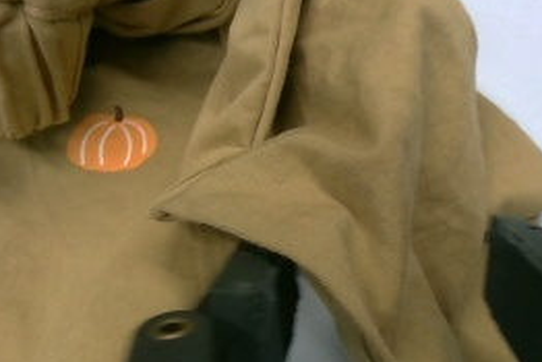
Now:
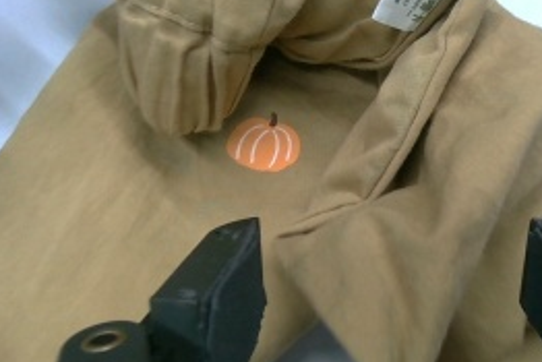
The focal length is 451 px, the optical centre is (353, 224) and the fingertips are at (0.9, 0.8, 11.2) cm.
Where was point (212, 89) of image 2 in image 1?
[45, 72]
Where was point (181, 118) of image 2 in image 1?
[16, 115]
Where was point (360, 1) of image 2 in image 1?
out of view
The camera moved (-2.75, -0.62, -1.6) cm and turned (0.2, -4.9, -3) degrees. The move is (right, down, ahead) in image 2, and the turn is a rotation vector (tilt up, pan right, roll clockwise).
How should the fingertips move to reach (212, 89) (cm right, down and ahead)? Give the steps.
Match in image 1: (45, 72)
Lens distortion: small
Without the rotation = (45, 72) rotated by (-0.2, 4.9, 3) degrees = (107, 67)
Disparity in x = 107 − 212 = -105 px
Pixels from centre = 107 − 353 = -246 px
Depth = (focal length × move right − pixels from centre × move ahead) ÷ disparity = (451 × (-2.75) − (-246) × (-1.6)) ÷ (-105) = (-1240.25 − 393.6) ÷ (-105) = -1633.85 ÷ (-105) = 15.6 cm
Right of the camera = (x − centre x) × depth ÷ focal length = (212 − 353) × 15.6 ÷ 451 = -4.9 cm
Down from the camera = (y − centre y) × depth ÷ focal length = (89 − 224) × 15.6 ÷ 451 = -4.7 cm
Offset = (right, down, depth) − fingertips = (-4.9, -4.7, 15.6) − (0.9, 0.8, 11.2) = (-5.8, -5.5, 4.4) cm
Between the fingers? no
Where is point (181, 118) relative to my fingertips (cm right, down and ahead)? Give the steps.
Match in image 1: (16, 115)
Lens distortion: small
Without the rotation = (16, 115) rotated by (-0.2, 4.9, 3) degrees = (78, 107)
Disparity in x = 78 − 181 = -103 px
Pixels from centre = 78 − 353 = -275 px
Depth = (focal length × move right − pixels from centre × move ahead) ÷ disparity = (451 × (-2.75) − (-275) × (-1.6)) ÷ (-103) = (-1240.25 − 440) ÷ (-103) = -1680.25 ÷ (-103) = 16.3 cm
Right of the camera = (x − centre x) × depth ÷ focal length = (181 − 353) × 16.3 ÷ 451 = -6.2 cm
Down from the camera = (y − centre y) × depth ÷ focal length = (118 − 224) × 16.3 ÷ 451 = -3.8 cm
Offset = (right, down, depth) − fingertips = (-6.2, -3.8, 16.3) − (0.9, 0.8, 11.2) = (-7.1, -4.6, 5.1) cm
Between the fingers? no
